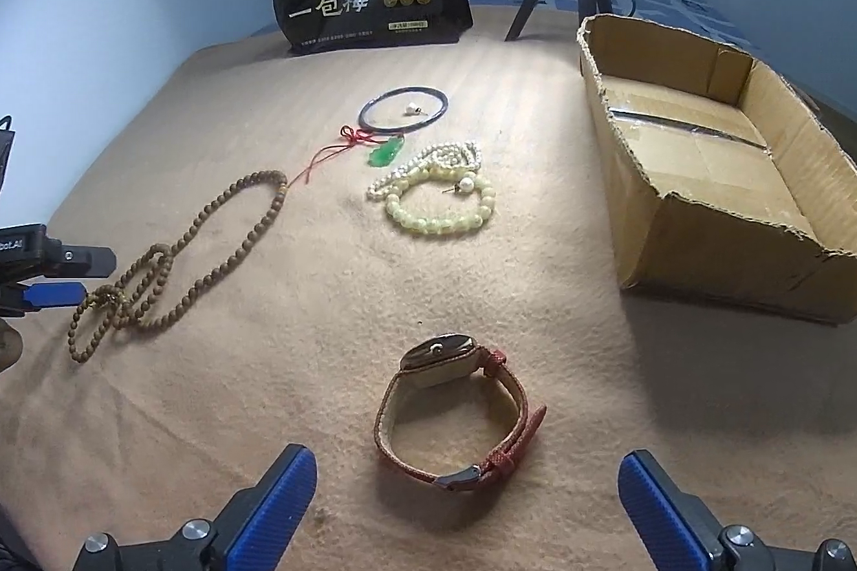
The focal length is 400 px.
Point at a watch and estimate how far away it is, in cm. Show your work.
Position in the image: (447, 357)
Opposite edges: (390, 381), (526, 448)
Apparent size = √((526 - 390)² + (448 - 381)²) = 152 px
True size ≈ 5.8 cm
Distance = focal length × true size / apparent size = 400 × 5.8 / 152 = 15.3 cm
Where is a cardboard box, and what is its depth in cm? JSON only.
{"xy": [735, 197], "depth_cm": 20.3}
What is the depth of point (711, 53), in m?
0.236
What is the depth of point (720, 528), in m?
0.069
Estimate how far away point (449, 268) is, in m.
0.194
